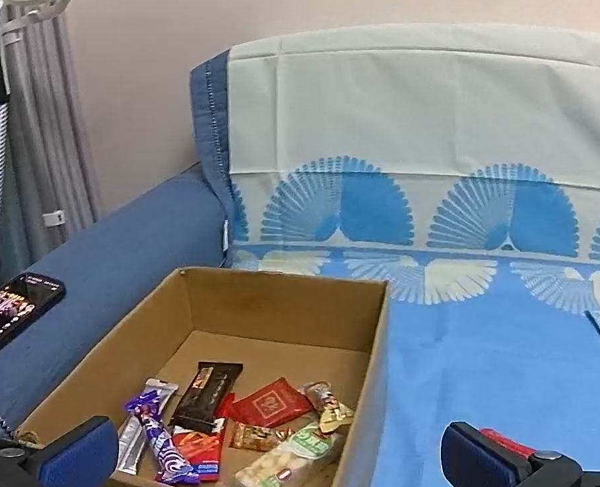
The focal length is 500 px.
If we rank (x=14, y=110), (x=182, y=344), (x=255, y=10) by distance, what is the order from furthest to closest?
(x=255, y=10)
(x=14, y=110)
(x=182, y=344)

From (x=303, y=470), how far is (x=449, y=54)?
700 mm

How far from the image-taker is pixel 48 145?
41.74 inches

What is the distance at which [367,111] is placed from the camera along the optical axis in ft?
2.785

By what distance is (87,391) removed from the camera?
1.542 ft

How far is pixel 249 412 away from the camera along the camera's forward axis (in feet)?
1.704

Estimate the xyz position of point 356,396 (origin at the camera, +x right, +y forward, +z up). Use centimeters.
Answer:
(6.6, 55.1, -17.4)

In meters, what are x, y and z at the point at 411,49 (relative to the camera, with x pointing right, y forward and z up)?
(0.193, 0.812, 0.342)

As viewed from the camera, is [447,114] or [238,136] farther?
[238,136]

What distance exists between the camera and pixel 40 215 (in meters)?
1.003

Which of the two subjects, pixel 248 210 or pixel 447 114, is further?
pixel 248 210

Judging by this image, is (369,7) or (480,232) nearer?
(480,232)

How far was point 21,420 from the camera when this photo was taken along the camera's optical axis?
0.410 metres

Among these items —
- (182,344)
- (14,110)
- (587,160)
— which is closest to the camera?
(182,344)

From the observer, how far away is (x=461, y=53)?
78.9 cm

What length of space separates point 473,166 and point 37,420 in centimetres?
75.0

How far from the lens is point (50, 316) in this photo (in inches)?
20.12

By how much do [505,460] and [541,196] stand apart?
80.8 centimetres

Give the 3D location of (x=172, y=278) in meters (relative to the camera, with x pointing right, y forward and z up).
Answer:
(-0.167, 0.638, -0.044)

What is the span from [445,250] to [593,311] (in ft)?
0.934

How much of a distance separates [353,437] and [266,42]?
75.0cm

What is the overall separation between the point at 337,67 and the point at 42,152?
2.120ft

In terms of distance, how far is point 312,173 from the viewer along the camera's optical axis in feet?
2.917
